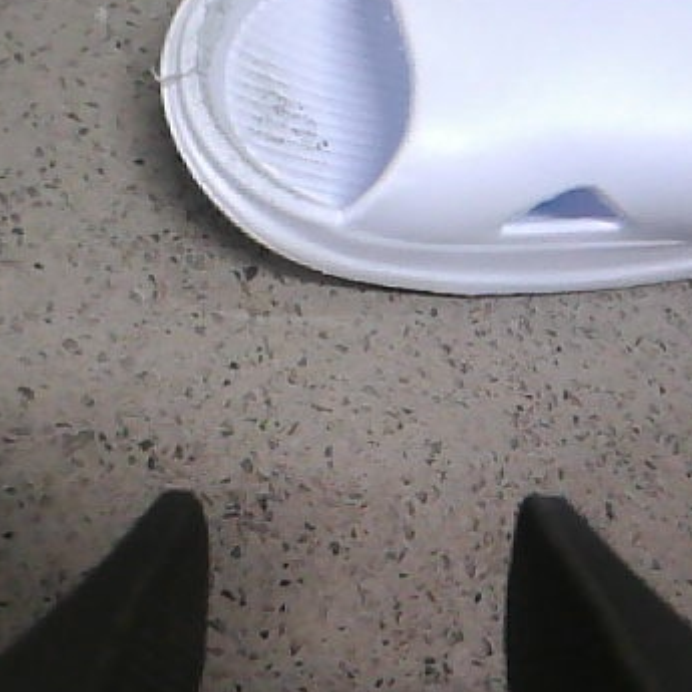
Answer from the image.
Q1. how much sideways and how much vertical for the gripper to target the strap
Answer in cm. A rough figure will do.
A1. right: 5 cm, up: 4 cm

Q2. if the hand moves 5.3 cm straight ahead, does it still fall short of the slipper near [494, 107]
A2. yes

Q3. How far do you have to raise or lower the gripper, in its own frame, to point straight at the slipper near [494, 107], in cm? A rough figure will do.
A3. up: 3 cm

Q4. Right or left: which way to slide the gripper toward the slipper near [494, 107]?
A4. right

